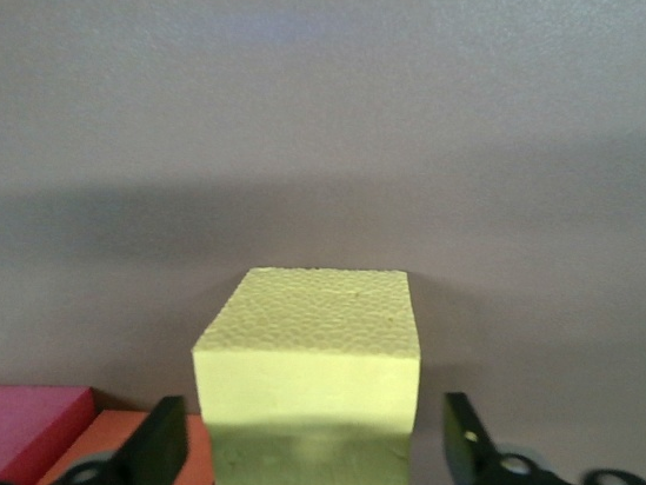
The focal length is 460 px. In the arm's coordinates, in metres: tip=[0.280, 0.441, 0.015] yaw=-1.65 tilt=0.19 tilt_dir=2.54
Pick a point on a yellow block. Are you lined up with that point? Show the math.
Yellow block: pixel (310, 358)
Going straight down, the gripper lands at: (316, 401)
Error right in the image ≈ 0.005 m
Error up in the image ≈ 0.041 m
Image right, in the arm's axes = (cos(yaw), sin(yaw)) = (cos(-1.65), sin(-1.65)) = (-0.079, -0.997)
Image up, in the arm's axes = (-sin(yaw), cos(yaw)) = (0.997, -0.079)
Move = error right × image right + error up × image up = 0.005 × (-0.079, -0.997) + 0.041 × (0.997, -0.079) = (0.040, -0.008) m
Goal = tip + move = (0.280, 0.441) + (0.040, -0.008) = (0.320, 0.433) m
Distance to move = √(0.040² + (-0.008)²) = 0.041 m
Lined up (within 0.02 m)? 0.041 ≥ 0.02, so no
